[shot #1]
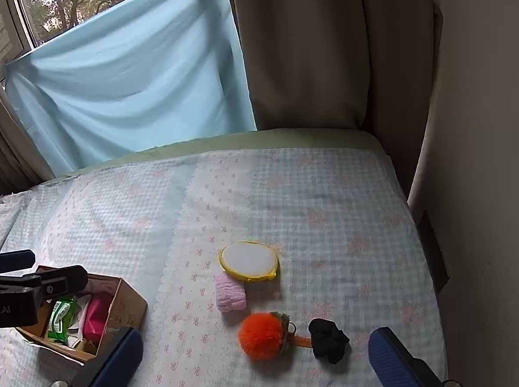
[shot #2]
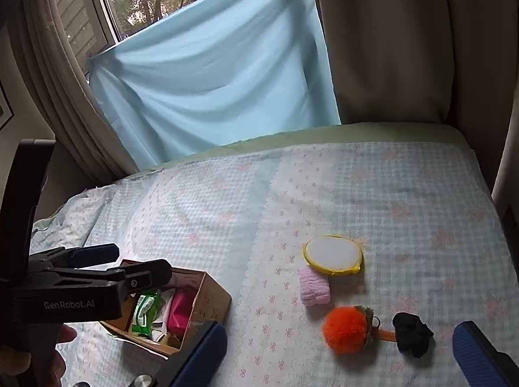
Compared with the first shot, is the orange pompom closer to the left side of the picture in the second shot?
no
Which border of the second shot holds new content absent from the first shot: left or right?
left
